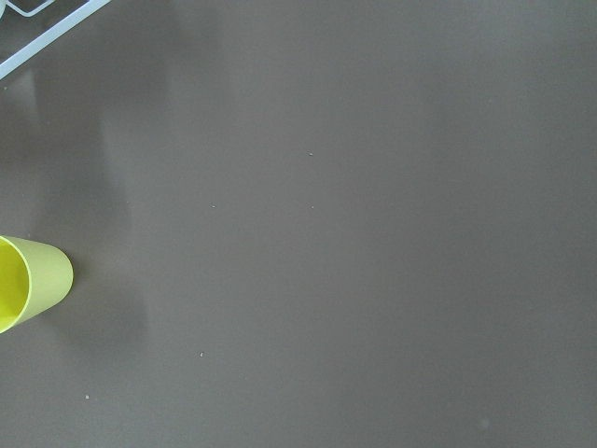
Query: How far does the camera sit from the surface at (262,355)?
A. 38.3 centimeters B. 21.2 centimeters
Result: A
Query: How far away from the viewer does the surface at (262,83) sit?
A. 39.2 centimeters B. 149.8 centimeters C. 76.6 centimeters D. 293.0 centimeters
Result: A
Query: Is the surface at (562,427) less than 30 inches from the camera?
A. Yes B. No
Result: A
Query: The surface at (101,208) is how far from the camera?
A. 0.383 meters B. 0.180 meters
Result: A
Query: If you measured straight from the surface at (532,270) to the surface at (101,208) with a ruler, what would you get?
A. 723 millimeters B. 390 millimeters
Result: B
